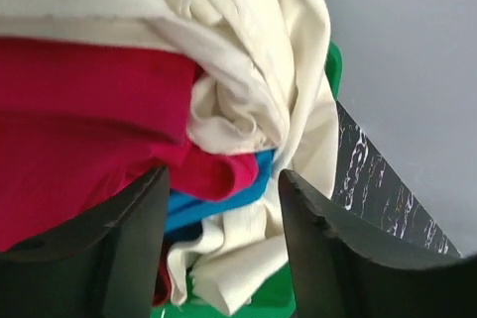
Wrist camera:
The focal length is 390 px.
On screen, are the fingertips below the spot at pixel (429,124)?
yes
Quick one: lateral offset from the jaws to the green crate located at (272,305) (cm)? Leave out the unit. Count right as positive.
3.6
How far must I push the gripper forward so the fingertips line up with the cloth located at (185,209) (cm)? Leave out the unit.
2.1
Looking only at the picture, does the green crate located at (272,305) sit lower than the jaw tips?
yes
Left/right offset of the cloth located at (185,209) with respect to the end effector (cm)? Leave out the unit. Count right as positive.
-2.1
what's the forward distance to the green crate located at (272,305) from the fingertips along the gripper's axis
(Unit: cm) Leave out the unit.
0.8
